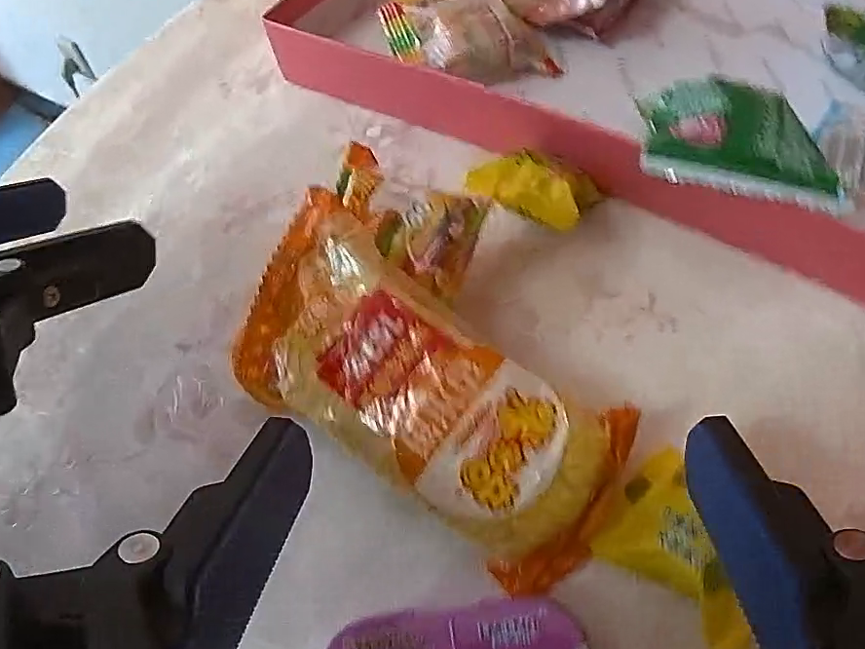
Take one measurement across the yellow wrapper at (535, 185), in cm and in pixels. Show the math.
Real span ≈ 1.8 cm
Endpoints: (522, 215), (549, 157)
Span in the image = √((549 − 522)² + (215 − 157)²) = 64 px
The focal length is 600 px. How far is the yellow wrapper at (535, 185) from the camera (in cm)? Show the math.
Distance = focal length × real span ÷ span in the image = 600 × 1.8 ÷ 64 = 16.9 cm
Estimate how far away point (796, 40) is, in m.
0.225
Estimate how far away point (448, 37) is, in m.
0.199
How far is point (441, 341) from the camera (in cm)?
12.1
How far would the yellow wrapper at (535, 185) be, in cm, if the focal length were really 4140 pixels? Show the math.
Distance = focal length × real span ÷ span in the image = 4140 × 1.8 ÷ 64 = 116.4 cm
